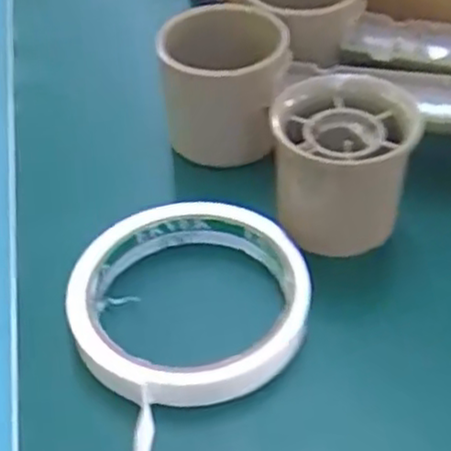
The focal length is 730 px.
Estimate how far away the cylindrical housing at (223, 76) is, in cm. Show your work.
Edge pixels: (223, 3), (223, 168)
Actual size ~ 7.6 cm
Size in pixels = 168 - 3 = 165 px
Distance from the camera = focal length * actual size / size in pixels = 730 * 7.6 / 165 = 33.6 cm
